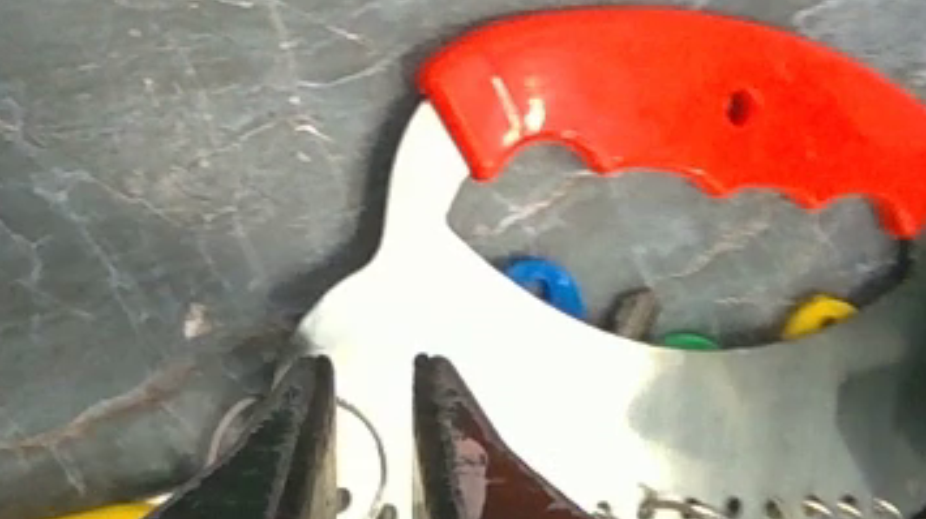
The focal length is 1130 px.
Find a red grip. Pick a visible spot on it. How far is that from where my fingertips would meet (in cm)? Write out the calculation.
Where the fingertips would meet: at (371, 385), depth ≈ 14.9 cm
Red grip: at (695, 95), depth ≈ 18.4 cm
Ahead = object depth − fingertip depth = 18.4 − 14.9 = 3.5 cm
Right of the fingertips ≈ 5.2 cm
Down from the fingertips ≈ -4.3 cm
Distance = √(ahead² + right² + down²) = √(3.5² + 5.2² + (-4.3)²) = 7.6 cm
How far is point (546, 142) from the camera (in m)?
0.179
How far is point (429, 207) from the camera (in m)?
0.169
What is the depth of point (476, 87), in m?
0.166
